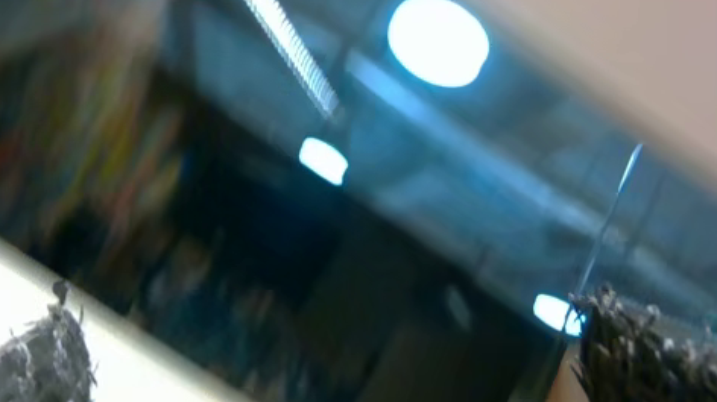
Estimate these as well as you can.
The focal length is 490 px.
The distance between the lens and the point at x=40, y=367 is 8.1 centimeters.
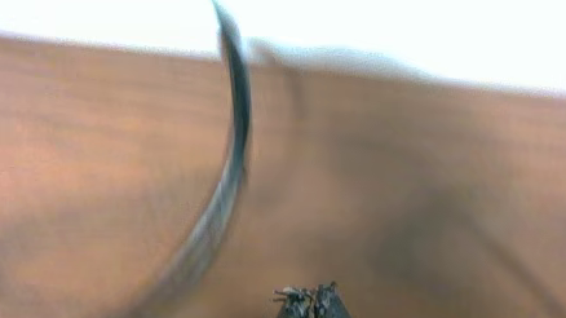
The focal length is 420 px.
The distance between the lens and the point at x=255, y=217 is 14.4 centimeters.
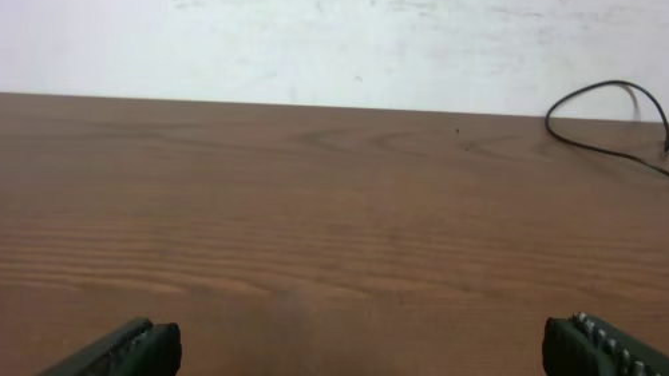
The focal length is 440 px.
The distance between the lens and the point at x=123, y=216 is 39.9 centimeters.
